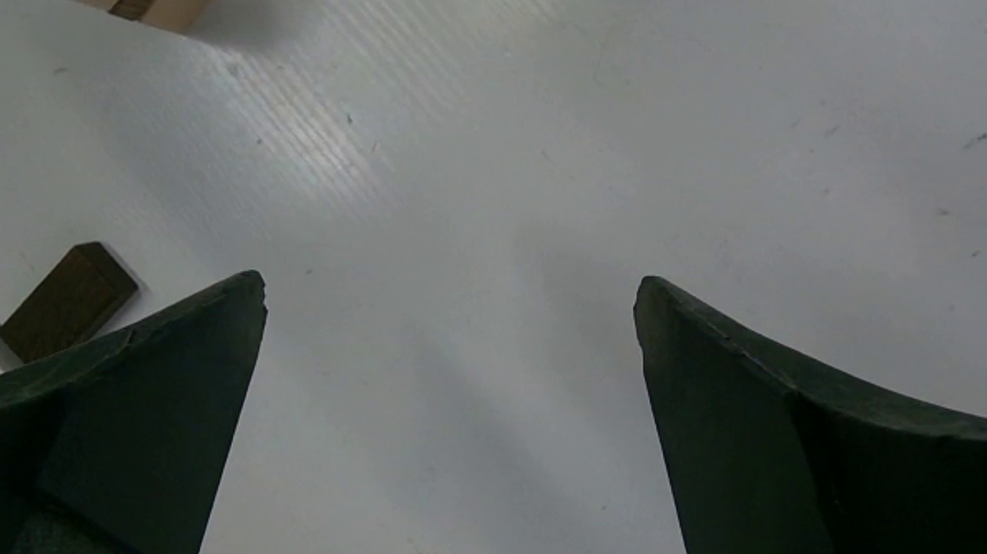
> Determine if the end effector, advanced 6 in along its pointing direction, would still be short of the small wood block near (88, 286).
No.
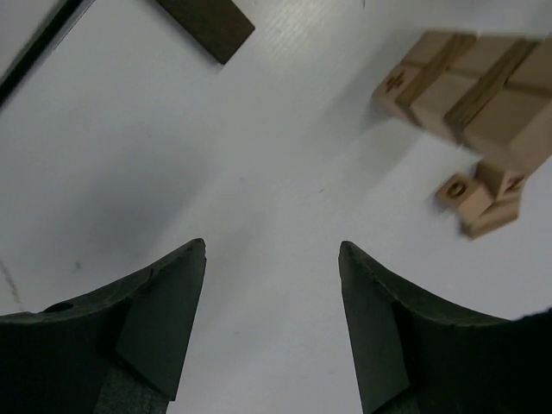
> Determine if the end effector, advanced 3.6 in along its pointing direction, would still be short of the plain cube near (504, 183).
Yes.
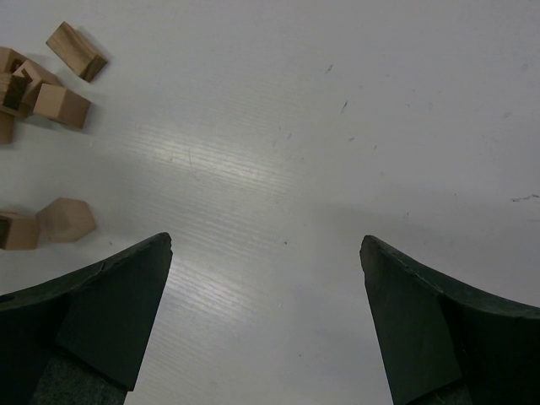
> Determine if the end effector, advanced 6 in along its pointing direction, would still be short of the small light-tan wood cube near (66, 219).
No.
